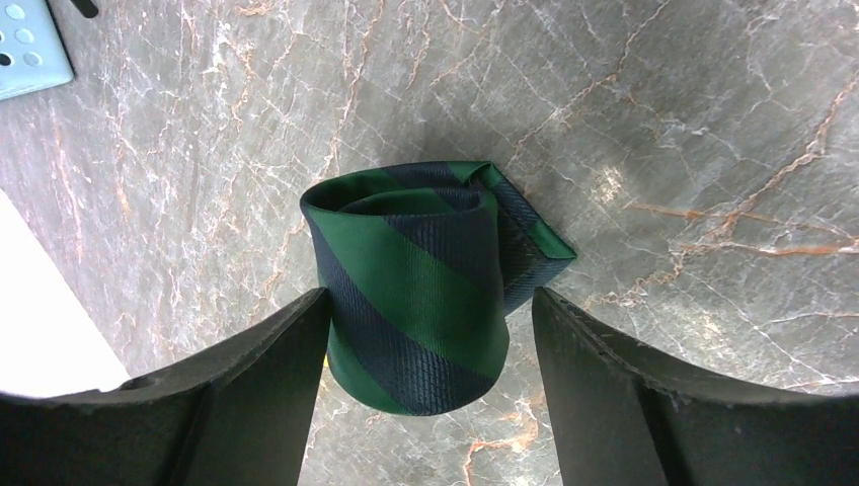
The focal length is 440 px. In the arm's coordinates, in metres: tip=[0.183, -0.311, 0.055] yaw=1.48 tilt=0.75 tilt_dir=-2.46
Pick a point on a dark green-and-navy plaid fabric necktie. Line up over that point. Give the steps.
Dark green-and-navy plaid fabric necktie: pixel (437, 245)
Where the gripper would land: (430, 299)
Gap right in the image ≈ 0.011 m
Gap up in the image ≈ 0.026 m
Image right, in the arm's axes = (cos(yaw), sin(yaw)) = (cos(1.48), sin(1.48)) = (0.091, 0.996)
Image up, in the arm's axes = (-sin(yaw), cos(yaw)) = (-0.996, 0.091)
Move = gap right * image right + gap up * image up = 0.011 * (0.091, 0.996) + 0.026 * (-0.996, 0.091) = (-0.025, 0.013) m
Target = tip + move = (0.183, -0.311) + (-0.025, 0.013) = (0.158, -0.298) m
Distance to move = sqrt((-0.025)^2 + 0.013^2) = 0.028 m
Lined up already (within 0.02 m)? 0.028 >= 0.02, so no
